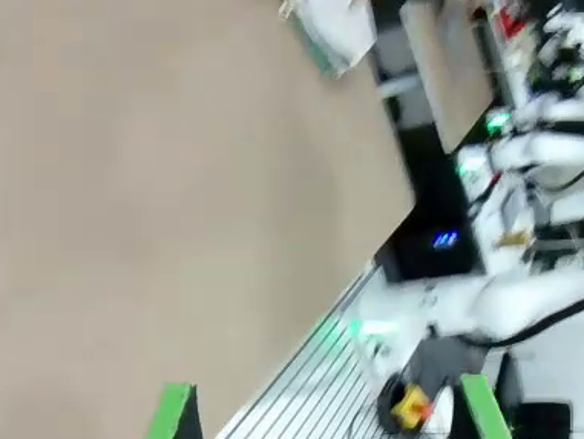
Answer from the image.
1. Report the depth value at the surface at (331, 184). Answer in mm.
1007 millimeters
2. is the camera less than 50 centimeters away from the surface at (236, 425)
no
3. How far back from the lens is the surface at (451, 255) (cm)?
318.6 centimeters
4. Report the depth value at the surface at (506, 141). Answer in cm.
217.9 centimeters
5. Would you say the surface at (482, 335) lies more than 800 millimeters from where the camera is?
yes
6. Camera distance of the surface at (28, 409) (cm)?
45.6 centimeters
